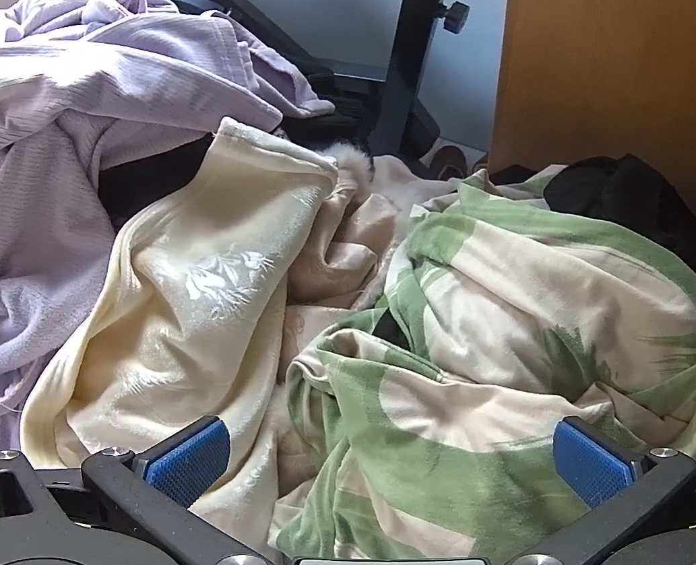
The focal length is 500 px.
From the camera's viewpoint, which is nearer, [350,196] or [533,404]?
[533,404]

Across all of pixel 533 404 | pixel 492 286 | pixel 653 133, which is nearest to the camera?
pixel 533 404

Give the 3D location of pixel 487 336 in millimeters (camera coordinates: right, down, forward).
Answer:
(76, 30, 266)

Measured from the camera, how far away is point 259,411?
344 mm

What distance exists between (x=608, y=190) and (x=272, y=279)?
240 mm

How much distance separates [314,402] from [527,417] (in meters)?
0.154

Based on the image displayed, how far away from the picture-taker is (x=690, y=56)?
0.341 metres

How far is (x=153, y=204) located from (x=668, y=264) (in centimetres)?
35.8

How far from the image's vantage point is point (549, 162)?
0.545 meters

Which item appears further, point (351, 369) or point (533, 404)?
point (351, 369)

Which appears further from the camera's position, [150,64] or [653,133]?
[653,133]

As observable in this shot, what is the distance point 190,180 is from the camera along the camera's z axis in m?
0.409

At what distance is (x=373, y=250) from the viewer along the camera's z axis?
0.415 metres

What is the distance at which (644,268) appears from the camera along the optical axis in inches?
9.57

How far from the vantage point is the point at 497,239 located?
285mm

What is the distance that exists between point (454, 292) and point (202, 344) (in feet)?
0.554

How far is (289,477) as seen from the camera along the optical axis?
355mm

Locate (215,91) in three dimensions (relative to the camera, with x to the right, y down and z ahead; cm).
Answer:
(-10.7, -14.9, 36.6)

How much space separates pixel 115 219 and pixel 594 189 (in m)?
0.367

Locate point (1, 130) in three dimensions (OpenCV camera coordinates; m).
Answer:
(-0.278, -0.117, 0.311)

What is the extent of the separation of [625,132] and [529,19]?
15.8cm

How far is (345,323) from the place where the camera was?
0.343 metres

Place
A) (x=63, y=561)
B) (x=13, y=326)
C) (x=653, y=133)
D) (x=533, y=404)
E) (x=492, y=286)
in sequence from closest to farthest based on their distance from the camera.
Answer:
1. (x=63, y=561)
2. (x=533, y=404)
3. (x=492, y=286)
4. (x=13, y=326)
5. (x=653, y=133)
